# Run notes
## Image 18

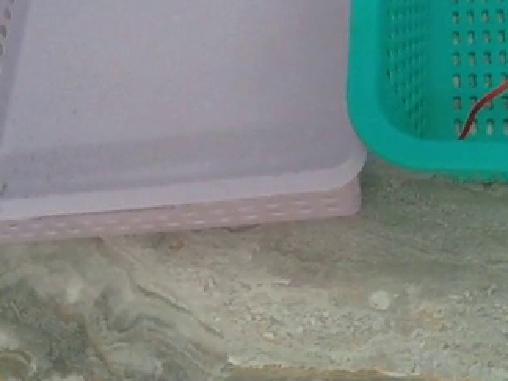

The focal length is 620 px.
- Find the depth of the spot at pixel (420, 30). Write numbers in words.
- Thirteen inches
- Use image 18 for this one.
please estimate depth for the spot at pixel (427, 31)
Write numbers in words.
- Fourteen inches
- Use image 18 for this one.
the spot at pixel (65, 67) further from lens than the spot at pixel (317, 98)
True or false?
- True
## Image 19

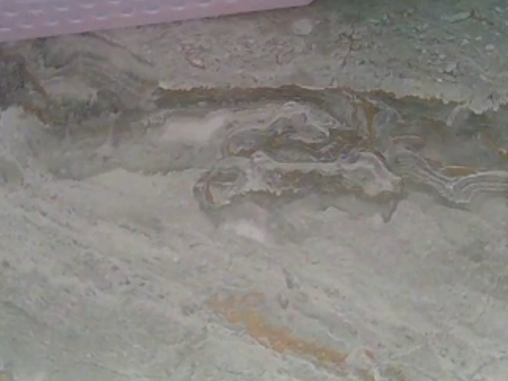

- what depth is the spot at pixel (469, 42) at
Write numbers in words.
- Twelve inches
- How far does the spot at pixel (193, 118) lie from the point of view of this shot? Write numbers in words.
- Thirteen inches
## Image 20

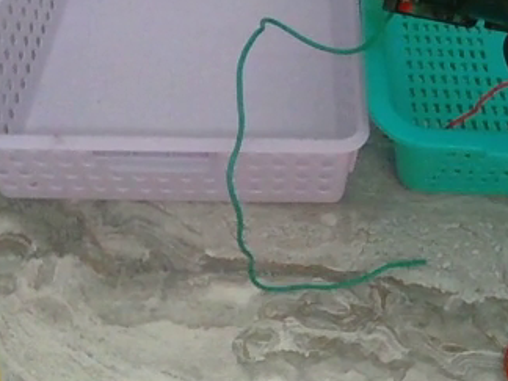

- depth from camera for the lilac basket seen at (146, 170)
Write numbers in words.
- Fifteen inches
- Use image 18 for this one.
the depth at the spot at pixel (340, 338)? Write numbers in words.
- Thirteen inches
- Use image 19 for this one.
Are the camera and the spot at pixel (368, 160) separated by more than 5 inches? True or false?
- True
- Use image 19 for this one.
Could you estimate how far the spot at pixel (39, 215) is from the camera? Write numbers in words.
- Thirteen inches
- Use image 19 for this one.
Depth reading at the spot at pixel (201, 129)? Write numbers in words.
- Thirteen inches
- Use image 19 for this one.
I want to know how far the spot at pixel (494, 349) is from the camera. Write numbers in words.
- Eleven inches
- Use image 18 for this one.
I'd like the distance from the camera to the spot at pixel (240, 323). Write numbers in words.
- Thirteen inches
